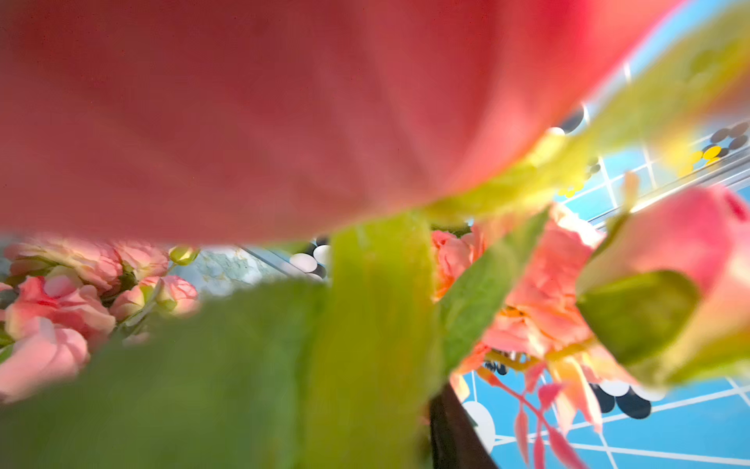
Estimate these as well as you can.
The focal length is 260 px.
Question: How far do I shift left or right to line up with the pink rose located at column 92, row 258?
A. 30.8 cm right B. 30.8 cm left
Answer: B. 30.8 cm left

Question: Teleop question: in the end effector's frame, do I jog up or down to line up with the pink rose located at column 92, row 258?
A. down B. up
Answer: A. down

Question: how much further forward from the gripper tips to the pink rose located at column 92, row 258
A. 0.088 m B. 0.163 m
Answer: B. 0.163 m

